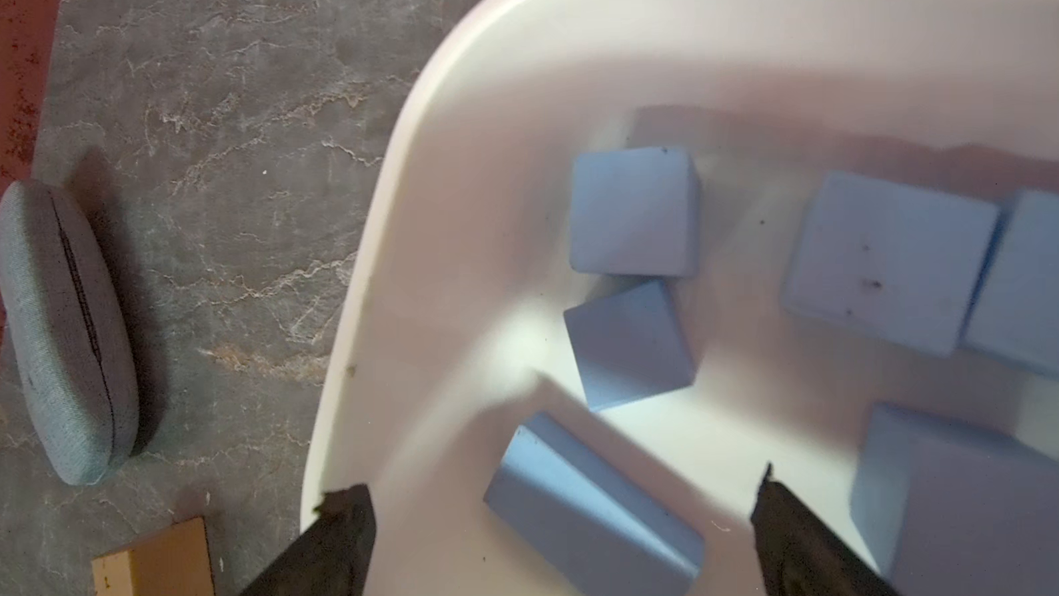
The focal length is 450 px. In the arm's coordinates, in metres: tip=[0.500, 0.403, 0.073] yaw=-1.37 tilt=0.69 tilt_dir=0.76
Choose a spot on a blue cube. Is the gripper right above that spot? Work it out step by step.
Blue cube: at (635, 189)
Going straight down, the gripper lands at: (623, 452)
Gap right in the picture ≈ 0.012 m
Gap up in the picture ≈ 0.069 m
Picture right, in the arm's axes = (cos(yaw), sin(yaw)) = (cos(-1.37), sin(-1.37)) = (0.199, -0.980)
Picture up, in the arm's axes = (-sin(yaw), cos(yaw)) = (0.980, 0.199)
Move = gap right × picture right + gap up × picture up = 0.012 × (0.199, -0.980) + 0.069 × (0.980, 0.199) = (0.070, 0.002) m
Target = tip + move = (0.500, 0.403) + (0.070, 0.002) = (0.570, 0.405) m
Length of the move = √(0.070² + 0.002²) = 0.070 m
Lined up (within 0.02 m)? 0.070 ≥ 0.02, so no
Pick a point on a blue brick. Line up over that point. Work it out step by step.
Blue brick: at (630, 350)
Going straight down, the gripper lands at: (623, 452)
Gap right in the picture ≈ 0.006 m
Gap up in the picture ≈ 0.030 m
Picture right, in the arm's axes = (cos(yaw), sin(yaw)) = (cos(-1.37), sin(-1.37)) = (0.199, -0.980)
Picture up, in the arm's axes = (-sin(yaw), cos(yaw)) = (0.980, 0.199)
Move = gap right × picture right + gap up × picture up = 0.006 × (0.199, -0.980) + 0.030 × (0.980, 0.199) = (0.031, 0.000) m
Target = tip + move = (0.500, 0.403) + (0.031, 0.000) = (0.531, 0.403) m
Length of the move = √(0.031² + 0.000²) = 0.031 m
Lined up before moving (within 0.02 m)? 0.031 ≥ 0.02, so no
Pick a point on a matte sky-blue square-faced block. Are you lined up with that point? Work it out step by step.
Matte sky-blue square-faced block: at (617, 545)
Going straight down, the gripper lands at: (623, 452)
Gap right in the picture ≈ 0.002 m
Gap up in the picture ≈ -0.020 m
Picture right, in the arm's axes = (cos(yaw), sin(yaw)) = (cos(-1.37), sin(-1.37)) = (0.199, -0.980)
Picture up, in the arm's axes = (-sin(yaw), cos(yaw)) = (0.980, 0.199)
Move = gap right × picture right + gap up × picture up = 0.002 × (0.199, -0.980) + (-0.020) × (0.980, 0.199) = (-0.019, -0.006) m
Target = tip + move = (0.500, 0.403) + (-0.019, -0.006) = (0.481, 0.397) m
Length of the move = √((-0.019)² + (-0.006)²) = 0.01992 m
Lined up (within 0.02 m)? 0.01992 < 0.02, so yes
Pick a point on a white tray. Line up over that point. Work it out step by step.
White tray: at (982, 73)
Going straight down, the gripper lands at: (623, 452)
Gap right in the picture ≈ 0.075 m
Gap up in the picture ≈ 0.078 m
Picture right, in the arm's axes = (cos(yaw), sin(yaw)) = (cos(-1.37), sin(-1.37)) = (0.199, -0.980)
Picture up, in the arm's axes = (-sin(yaw), cos(yaw)) = (0.980, 0.199)
Move = gap right × picture right + gap up × picture up = 0.075 × (0.199, -0.980) + 0.078 × (0.980, 0.199) = (0.091, -0.058) m
Target = tip + move = (0.500, 0.403) + (0.091, -0.058) = (0.591, 0.345) m
Length of the move = √(0.091² + (-0.058)²) = 0.108 m
Lined up before moving (within 0.02 m)? 0.108 ≥ 0.02, so no
